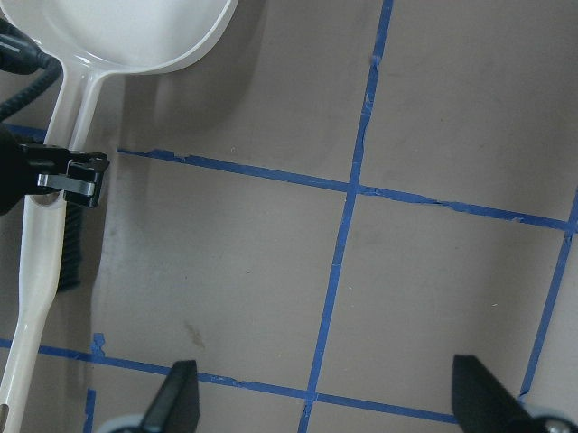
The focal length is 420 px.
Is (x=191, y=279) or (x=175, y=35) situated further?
(x=191, y=279)

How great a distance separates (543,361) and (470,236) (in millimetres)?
168

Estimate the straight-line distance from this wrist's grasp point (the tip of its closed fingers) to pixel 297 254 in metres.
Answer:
0.286

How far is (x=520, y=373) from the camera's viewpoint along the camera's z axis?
46.6cm

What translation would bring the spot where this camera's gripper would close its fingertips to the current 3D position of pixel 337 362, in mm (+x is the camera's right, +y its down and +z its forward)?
(40, 103, 305)

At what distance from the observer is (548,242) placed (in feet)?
1.444

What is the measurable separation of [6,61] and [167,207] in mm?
202

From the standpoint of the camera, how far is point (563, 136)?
1.383 ft

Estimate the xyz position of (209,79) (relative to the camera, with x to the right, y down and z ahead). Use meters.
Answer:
(-0.081, -0.138, 0.417)

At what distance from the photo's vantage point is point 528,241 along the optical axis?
440 millimetres

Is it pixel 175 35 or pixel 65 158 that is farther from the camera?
pixel 175 35

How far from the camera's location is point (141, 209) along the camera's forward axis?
43.9 cm

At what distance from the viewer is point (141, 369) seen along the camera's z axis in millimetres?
469

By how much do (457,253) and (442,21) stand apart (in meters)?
0.234

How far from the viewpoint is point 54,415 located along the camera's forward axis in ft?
1.570

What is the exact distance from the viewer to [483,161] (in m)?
0.427

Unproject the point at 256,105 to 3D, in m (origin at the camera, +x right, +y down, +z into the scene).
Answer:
(-0.033, -0.113, 0.420)

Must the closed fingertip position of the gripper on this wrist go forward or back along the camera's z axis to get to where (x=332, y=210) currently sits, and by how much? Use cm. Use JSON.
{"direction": "forward", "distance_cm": 27.7}

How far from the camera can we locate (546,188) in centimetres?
43.1

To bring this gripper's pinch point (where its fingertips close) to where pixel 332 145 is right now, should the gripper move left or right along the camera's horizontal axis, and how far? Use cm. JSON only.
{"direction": "right", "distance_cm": 3.1}

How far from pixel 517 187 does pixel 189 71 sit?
35.3 centimetres

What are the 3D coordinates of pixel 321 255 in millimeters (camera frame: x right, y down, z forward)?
(34, 40, 446)

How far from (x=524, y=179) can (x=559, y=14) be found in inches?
6.35

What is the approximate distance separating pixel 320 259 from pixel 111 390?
280mm

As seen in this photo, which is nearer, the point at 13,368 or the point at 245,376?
the point at 13,368

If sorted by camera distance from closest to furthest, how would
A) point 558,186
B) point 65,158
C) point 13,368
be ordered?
point 65,158 < point 13,368 < point 558,186

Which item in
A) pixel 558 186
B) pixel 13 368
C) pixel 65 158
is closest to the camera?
pixel 65 158
